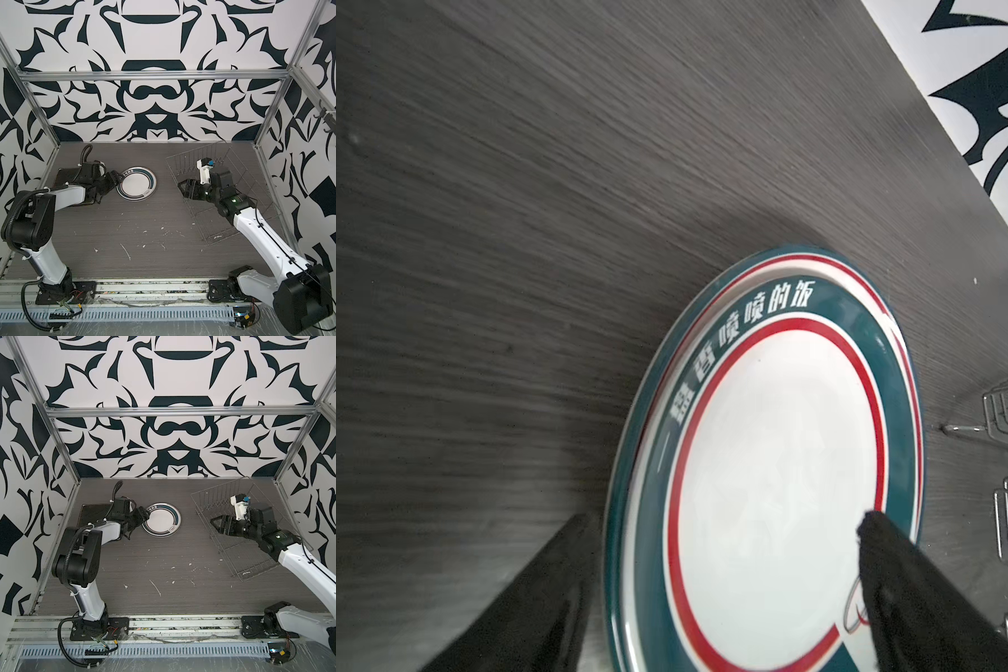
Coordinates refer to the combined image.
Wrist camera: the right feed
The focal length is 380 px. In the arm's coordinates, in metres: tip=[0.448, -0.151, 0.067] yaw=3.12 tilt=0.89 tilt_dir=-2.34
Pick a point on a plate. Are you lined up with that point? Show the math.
Plate: at (778, 454)
Going straight down, the gripper lands at: (660, 508)
Offset right in the image ≈ 0.066 m
Offset up in the image ≈ 0.005 m
Image right, in the arm's axes = (cos(yaw), sin(yaw)) = (cos(3.12), sin(3.12)) = (-1.000, 0.022)
Image up, in the arm's axes = (-sin(yaw), cos(yaw)) = (-0.022, -1.000)
Move = offset right · image right + offset up · image up = 0.066 · (-1.000, 0.022) + 0.005 · (-0.022, -1.000) = (-0.066, -0.004) m
New position = tip + move = (0.448, -0.151) + (-0.066, -0.004) = (0.382, -0.155) m
Distance to move = √((-0.066)² + (-0.004)²) = 0.066 m
Lined up (within 0.02 m)? 0.066 ≥ 0.02, so no
